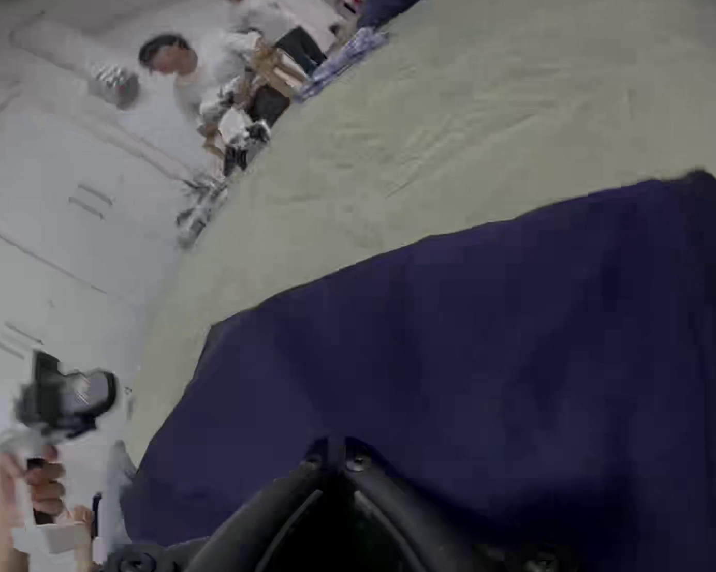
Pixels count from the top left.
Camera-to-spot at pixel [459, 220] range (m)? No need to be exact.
0.14 meters
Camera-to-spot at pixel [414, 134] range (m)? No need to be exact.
0.21 meters
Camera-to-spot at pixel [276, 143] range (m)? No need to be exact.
0.65 meters
